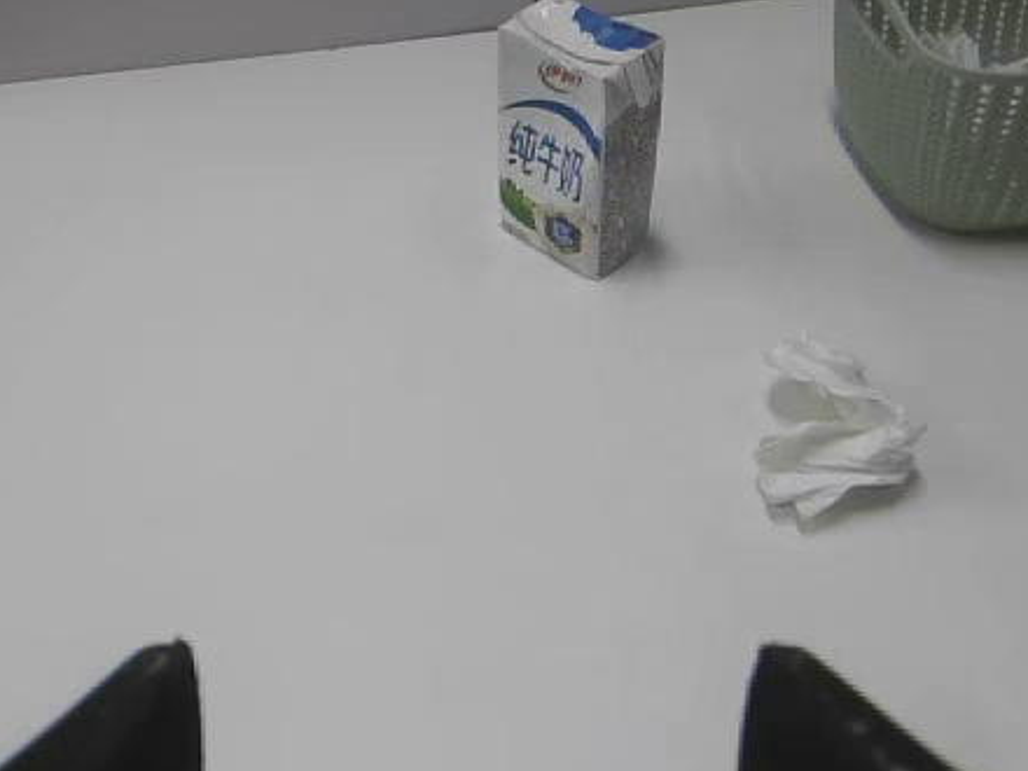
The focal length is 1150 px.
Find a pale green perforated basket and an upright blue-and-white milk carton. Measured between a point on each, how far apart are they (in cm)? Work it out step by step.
Pale green perforated basket: pixel (1026, 110), depth ~ 45.9 cm
Upright blue-and-white milk carton: pixel (578, 136), depth ~ 46.7 cm
Offset across the image ~ 17.6 cm
Depth offset = 46.7 - 45.9 = 0.8 cm
Total distance = sqrt(offset across the image**2 + depth offset**2) = sqrt(17.6**2 + 0.8**2) = 17.6 cm
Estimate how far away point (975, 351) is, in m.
0.465
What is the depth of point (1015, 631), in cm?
37.5
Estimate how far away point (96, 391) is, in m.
0.489
